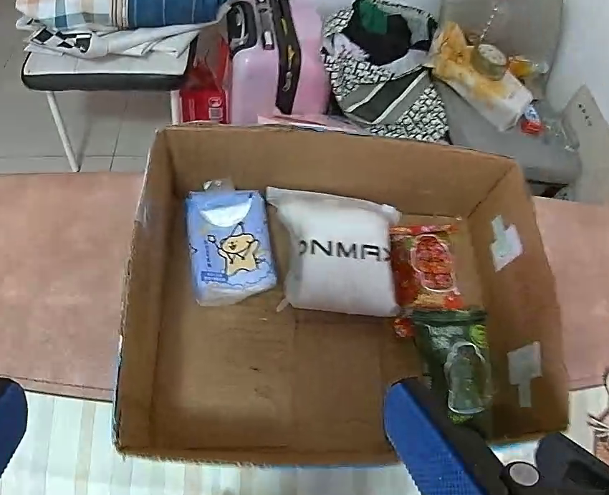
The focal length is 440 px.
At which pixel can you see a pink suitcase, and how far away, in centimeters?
(276, 66), 91.1 centimeters

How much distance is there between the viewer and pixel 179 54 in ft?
3.069

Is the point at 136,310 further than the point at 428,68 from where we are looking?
No

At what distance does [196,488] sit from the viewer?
0.324m

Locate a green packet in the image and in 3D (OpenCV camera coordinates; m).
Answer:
(452,357), at (0.129, 0.090, 0.352)

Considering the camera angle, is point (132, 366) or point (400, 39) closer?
point (132, 366)

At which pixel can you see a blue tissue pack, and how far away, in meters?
(231, 256), 0.381 meters

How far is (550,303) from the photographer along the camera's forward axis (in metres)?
0.340

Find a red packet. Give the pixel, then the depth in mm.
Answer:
(427, 263), 402 mm

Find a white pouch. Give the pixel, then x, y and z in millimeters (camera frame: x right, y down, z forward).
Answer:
[341,260], at (31, 11, 372)

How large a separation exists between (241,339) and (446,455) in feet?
1.020

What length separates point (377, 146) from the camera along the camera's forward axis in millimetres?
379

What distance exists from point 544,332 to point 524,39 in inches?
40.41

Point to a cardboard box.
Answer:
[144,267]

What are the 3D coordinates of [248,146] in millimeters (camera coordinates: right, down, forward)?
(-46, -87, 370)

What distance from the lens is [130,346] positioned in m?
0.275

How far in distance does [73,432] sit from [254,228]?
0.247 m

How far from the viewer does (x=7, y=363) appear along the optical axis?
0.334 metres

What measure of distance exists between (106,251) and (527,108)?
110.0 centimetres

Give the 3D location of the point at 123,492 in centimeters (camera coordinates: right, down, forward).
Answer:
(-14.4, 21.2, 30.9)

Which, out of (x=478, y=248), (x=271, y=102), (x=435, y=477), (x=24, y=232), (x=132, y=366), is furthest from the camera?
(x=271, y=102)

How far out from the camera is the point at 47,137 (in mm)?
1302

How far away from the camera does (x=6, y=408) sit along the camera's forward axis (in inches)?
3.25
